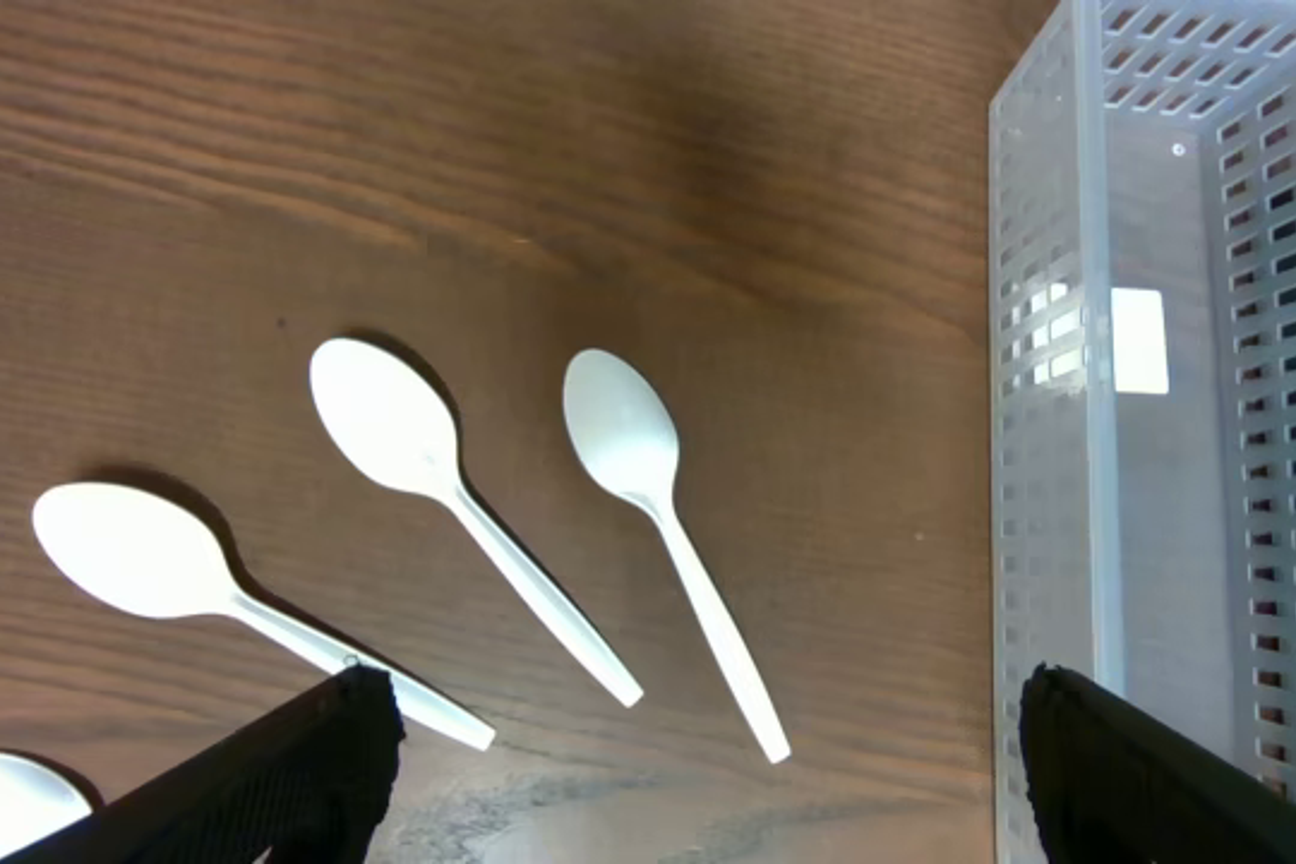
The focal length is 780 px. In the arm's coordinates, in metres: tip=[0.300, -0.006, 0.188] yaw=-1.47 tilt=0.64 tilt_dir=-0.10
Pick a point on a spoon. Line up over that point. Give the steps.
Spoon: pixel (128, 543)
Where the gripper would land: (620, 612)
Offset right in the image ≈ -0.170 m
Offset up in the image ≈ 0.022 m
Image right, in the arm's axes = (cos(yaw), sin(yaw)) = (cos(-1.47), sin(-1.47)) = (0.101, -0.995)
Image up, in the arm's axes = (-sin(yaw), cos(yaw)) = (0.995, 0.101)
Move = offset right × image right + offset up × image up = -0.170 × (0.101, -0.995) + 0.022 × (0.995, 0.101) = (0.005, 0.171) m
Target = tip + move = (0.300, -0.006) + (0.005, 0.171) = (0.305, 0.165) m
Length of the move = √(0.005² + 0.171²) = 0.171 m
Lined up before the move (within 0.02 m)? 0.171 ≥ 0.02, so no
